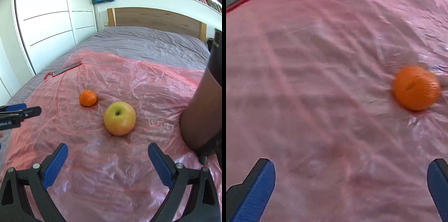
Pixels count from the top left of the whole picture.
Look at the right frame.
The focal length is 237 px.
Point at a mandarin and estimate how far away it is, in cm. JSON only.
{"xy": [416, 88], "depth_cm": 21.1}
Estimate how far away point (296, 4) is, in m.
0.30
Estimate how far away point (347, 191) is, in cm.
17.0
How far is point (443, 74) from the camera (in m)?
0.24
